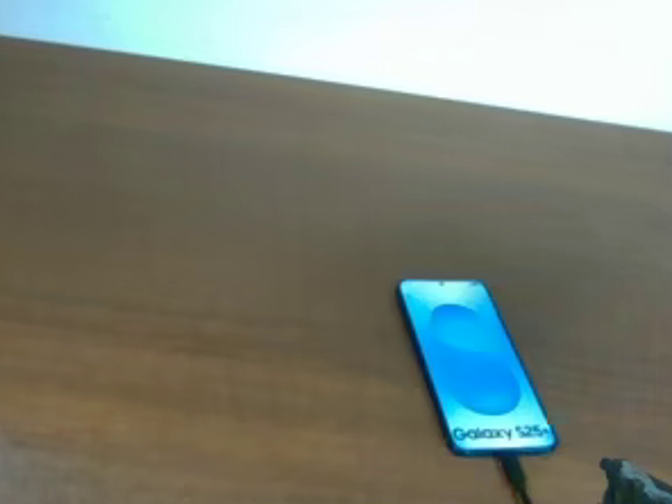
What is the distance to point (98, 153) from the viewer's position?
651 mm

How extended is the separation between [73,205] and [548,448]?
15.93 inches

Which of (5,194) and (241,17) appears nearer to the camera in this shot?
(5,194)

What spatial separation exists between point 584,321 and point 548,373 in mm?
78

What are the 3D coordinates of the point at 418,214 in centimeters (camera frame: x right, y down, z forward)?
(7.3, -3.4, 68.3)

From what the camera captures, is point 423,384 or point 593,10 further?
point 593,10

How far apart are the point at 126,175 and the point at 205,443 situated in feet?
0.93

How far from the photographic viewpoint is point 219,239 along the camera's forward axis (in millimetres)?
600

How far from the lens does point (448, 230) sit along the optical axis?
26.52 inches

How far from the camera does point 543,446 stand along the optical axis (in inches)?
19.73

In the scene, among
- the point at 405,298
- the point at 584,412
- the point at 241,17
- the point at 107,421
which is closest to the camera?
the point at 107,421

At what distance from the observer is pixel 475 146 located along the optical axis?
794mm

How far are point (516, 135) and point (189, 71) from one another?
364 mm

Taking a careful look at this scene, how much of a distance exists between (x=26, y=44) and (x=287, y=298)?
44.5 cm

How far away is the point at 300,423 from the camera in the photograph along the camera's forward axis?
48.1 centimetres

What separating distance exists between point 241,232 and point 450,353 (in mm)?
195

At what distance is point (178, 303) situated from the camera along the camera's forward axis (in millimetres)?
538

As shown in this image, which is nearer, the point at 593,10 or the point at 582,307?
the point at 582,307

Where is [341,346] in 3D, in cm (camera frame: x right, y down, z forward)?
(0.3, 6.9, 54.0)

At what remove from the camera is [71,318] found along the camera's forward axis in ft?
1.65

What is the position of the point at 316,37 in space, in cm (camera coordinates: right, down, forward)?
(-2.3, -23.2, 79.9)

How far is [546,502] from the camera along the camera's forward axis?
47.7cm

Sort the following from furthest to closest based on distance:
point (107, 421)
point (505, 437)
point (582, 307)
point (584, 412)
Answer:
1. point (582, 307)
2. point (584, 412)
3. point (505, 437)
4. point (107, 421)
